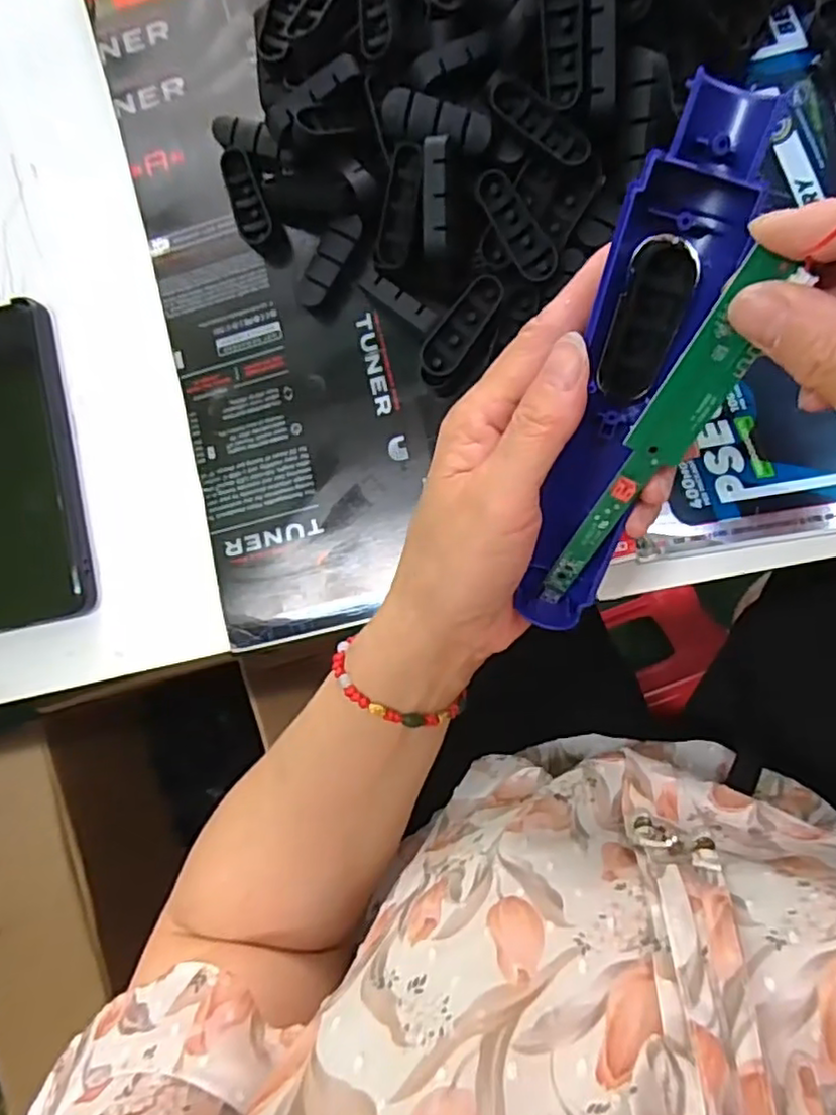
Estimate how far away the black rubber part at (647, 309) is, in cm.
21.5
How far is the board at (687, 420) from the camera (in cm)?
21.6
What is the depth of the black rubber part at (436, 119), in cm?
27.3
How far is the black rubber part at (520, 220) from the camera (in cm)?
28.2
